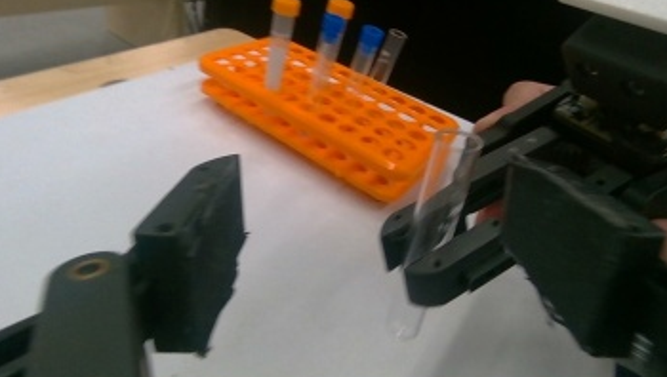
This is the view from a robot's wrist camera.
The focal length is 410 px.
<question>In three-dimensional space, how far apart are pixel (239, 119) and pixel (464, 326)?</question>
<answer>283 millimeters.</answer>
<question>What distance is pixel (574, 229) from the camera at?</question>
<answer>78 millimeters.</answer>
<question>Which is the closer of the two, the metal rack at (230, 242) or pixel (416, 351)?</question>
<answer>Metal rack not visible.</answer>
<question>What's the distance to the orange rack at (338, 124) from the camera position?</question>
<answer>354 millimeters.</answer>
<question>cap visible? Return a boolean.</question>
<answer>True</answer>
